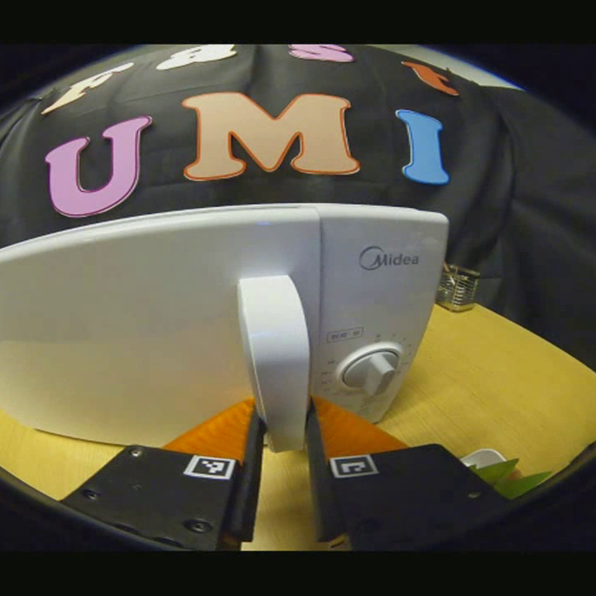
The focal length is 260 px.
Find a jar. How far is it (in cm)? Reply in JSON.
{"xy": [458, 285], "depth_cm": 44.7}
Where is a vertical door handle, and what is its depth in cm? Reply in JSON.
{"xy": [271, 356], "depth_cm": 9.2}
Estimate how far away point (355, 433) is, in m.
0.10
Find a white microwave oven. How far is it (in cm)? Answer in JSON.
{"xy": [149, 331], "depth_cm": 11.6}
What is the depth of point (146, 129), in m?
0.38
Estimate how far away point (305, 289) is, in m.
0.12
